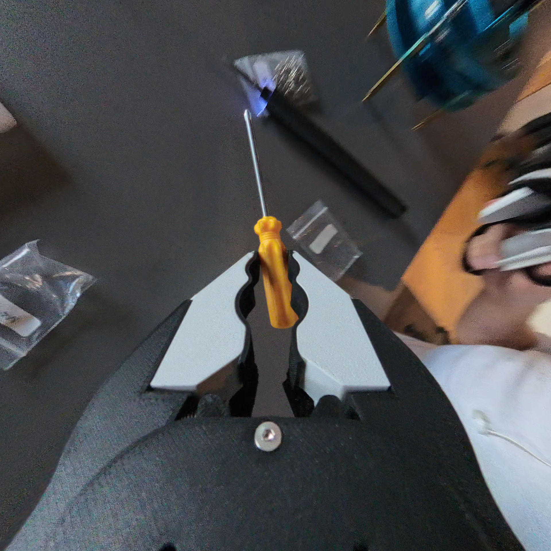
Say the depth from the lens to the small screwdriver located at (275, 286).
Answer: The small screwdriver located at (275, 286) sits about 13.9 centimetres away.
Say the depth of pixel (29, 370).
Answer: Pixel (29, 370) sits about 12.4 centimetres away.
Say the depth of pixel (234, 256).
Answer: Pixel (234, 256) sits about 17.0 centimetres away.
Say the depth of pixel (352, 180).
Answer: Pixel (352, 180) sits about 20.5 centimetres away.
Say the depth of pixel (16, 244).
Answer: Pixel (16, 244) sits about 12.4 centimetres away.
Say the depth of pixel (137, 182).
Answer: Pixel (137, 182) sits about 14.7 centimetres away.
